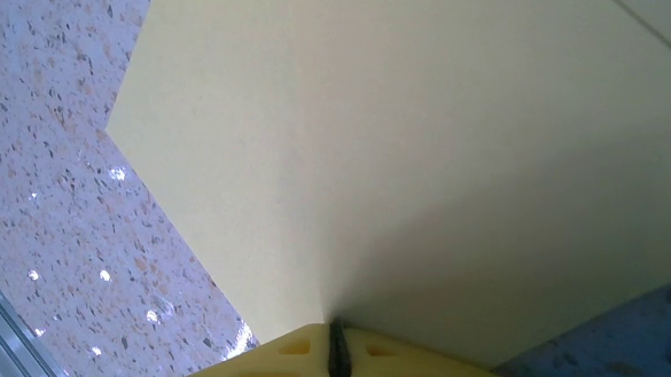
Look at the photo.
The along-axis distance from the fingertips to the pale border strip near [7, 372] works out to 10.3 centimeters.
Relative to the jaws, the side-to-side position of the pale border strip near [7, 372] is 18.1 centimeters to the left.
Aiming the end effector at the pale border strip near [7, 372] requires, in the camera image, a move down.
